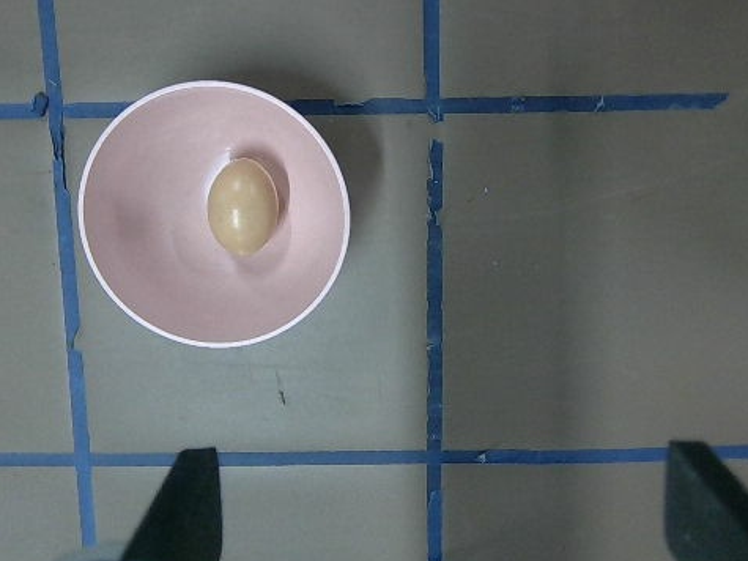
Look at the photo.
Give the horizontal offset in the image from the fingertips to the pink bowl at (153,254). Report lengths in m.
0.152 meters to the left.
